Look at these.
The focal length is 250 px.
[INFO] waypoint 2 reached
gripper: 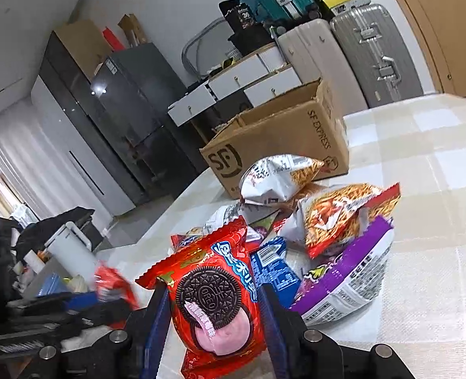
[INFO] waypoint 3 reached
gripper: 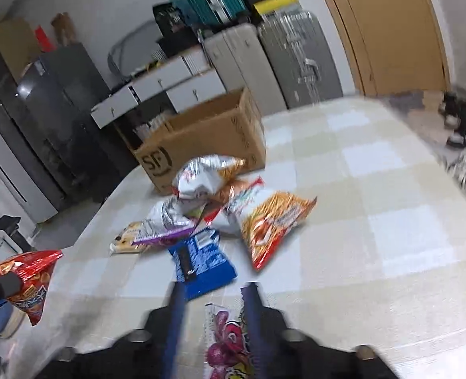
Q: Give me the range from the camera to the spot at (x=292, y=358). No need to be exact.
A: 64 millimetres
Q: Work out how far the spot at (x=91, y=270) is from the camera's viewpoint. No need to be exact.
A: 364 millimetres
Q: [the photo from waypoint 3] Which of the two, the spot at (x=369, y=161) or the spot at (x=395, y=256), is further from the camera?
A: the spot at (x=369, y=161)
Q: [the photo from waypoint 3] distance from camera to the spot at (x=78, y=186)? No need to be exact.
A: 2186 millimetres
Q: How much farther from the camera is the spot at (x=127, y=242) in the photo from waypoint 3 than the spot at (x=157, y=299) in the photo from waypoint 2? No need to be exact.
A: 264 millimetres
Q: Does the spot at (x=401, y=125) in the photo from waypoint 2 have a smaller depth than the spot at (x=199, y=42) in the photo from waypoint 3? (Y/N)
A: Y
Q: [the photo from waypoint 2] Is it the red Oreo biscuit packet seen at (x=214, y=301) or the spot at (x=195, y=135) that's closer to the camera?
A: the red Oreo biscuit packet seen at (x=214, y=301)
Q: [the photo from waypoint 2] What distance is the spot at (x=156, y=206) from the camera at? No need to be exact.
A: 2718 millimetres
